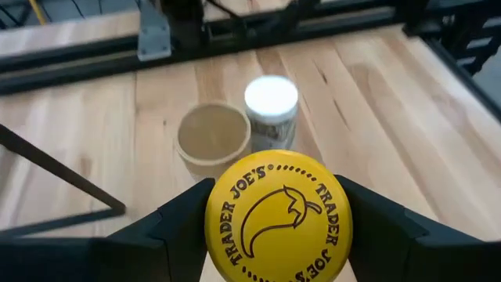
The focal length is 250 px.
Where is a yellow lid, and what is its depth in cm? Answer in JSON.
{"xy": [279, 214], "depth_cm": 7.6}
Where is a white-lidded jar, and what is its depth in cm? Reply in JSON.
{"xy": [272, 94], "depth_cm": 21.1}
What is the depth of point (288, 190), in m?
0.078
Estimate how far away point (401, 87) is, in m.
0.352
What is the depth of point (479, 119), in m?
0.316
